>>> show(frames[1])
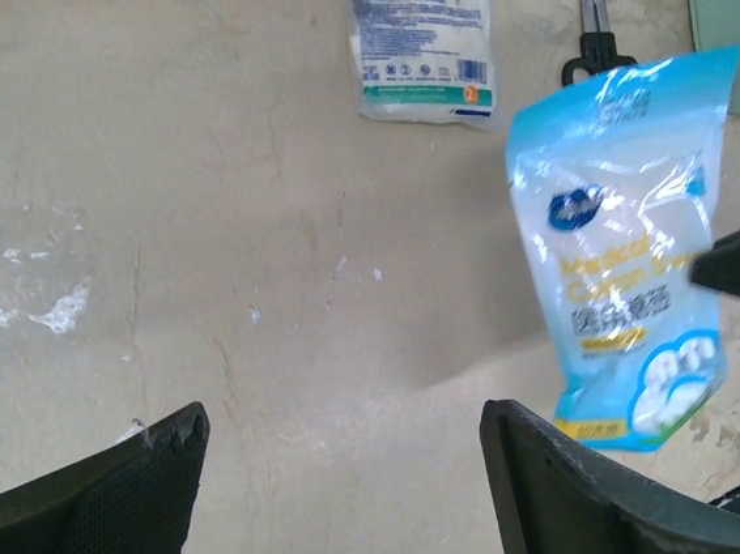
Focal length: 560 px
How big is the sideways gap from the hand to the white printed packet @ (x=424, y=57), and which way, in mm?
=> 29 right
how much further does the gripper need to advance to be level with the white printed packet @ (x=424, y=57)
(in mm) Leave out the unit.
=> 225
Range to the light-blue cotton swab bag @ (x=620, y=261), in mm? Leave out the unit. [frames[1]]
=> 221
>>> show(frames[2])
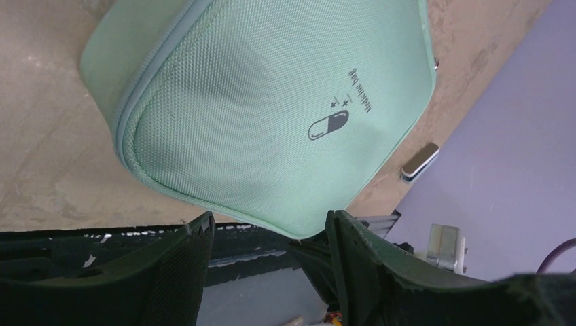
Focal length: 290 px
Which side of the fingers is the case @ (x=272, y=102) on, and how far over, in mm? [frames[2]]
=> 5 left
